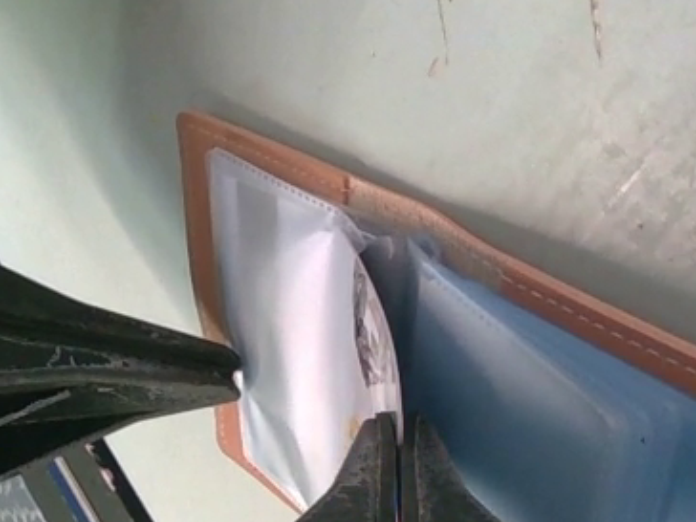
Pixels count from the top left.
Query: Guess how far pixel column 163, row 6 is from the lens.
Result: About 20 cm.
Query: If I'm looking through this camera, how far away is pixel column 371, row 217?
Result: About 16 cm.
Query: Estimate the distance from the camera to pixel column 215, row 459.
Result: About 26 cm.
Query: how much further is pixel column 94, row 408 than pixel column 454, row 165 from the cam
Result: About 6 cm.
Query: From the camera, how far is pixel column 77, row 348?
Result: About 19 cm.
